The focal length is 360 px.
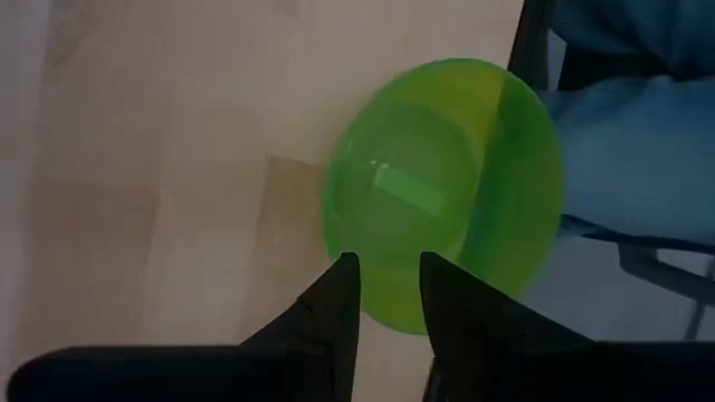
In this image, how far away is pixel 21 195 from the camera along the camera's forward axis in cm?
14.0

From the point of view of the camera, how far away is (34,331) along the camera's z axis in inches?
5.89

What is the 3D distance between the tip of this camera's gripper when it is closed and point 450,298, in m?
0.032

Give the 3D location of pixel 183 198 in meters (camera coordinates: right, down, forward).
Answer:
(-0.079, -0.003, 0.161)

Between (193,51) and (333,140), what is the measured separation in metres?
0.071

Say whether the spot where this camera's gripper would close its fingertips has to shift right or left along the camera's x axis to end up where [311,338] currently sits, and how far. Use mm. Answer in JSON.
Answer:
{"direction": "left", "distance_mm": 18}

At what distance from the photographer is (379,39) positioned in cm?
17.9

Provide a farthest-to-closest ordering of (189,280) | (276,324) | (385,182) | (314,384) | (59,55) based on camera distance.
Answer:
(385,182) → (189,280) → (59,55) → (276,324) → (314,384)

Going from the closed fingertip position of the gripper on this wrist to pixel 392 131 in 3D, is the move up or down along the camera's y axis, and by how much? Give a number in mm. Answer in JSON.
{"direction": "up", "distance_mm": 56}

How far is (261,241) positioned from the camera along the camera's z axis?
0.581 ft

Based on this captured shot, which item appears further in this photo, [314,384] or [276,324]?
[276,324]

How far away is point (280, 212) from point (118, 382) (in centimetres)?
14.3

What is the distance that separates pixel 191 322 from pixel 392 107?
143 mm

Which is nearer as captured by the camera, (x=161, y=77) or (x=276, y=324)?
(x=276, y=324)

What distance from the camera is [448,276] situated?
3.38 inches

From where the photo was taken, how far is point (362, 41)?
6.93 inches

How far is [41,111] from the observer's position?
0.137 m

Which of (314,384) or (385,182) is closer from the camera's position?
(314,384)

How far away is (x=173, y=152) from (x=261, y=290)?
0.077 meters

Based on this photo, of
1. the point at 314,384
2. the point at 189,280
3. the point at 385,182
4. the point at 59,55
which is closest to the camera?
the point at 314,384

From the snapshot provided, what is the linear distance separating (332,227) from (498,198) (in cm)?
9.1

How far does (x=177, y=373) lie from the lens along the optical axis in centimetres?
3.6

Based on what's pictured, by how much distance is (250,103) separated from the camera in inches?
6.42

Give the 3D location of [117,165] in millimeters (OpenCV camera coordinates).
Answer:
(-101, -16, 149)

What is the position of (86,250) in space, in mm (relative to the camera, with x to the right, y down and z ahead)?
(-115, 19, 151)

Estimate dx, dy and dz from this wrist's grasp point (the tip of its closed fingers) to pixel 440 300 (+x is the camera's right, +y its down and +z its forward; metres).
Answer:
(0.009, 0.004, -0.025)
